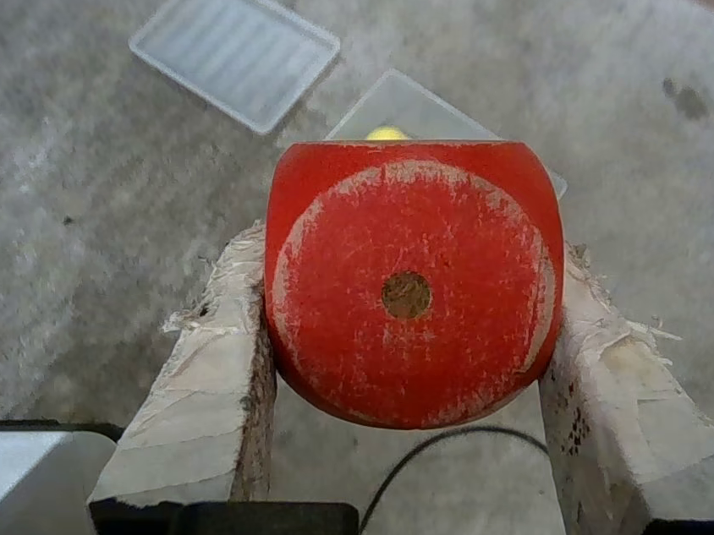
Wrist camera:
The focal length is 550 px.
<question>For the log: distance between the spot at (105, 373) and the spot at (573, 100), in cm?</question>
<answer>70.6 cm</answer>
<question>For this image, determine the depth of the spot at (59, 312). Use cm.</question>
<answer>69.4 cm</answer>
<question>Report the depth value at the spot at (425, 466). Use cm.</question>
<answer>61.4 cm</answer>
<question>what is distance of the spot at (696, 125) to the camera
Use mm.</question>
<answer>723 mm</answer>
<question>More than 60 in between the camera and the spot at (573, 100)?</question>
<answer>No</answer>
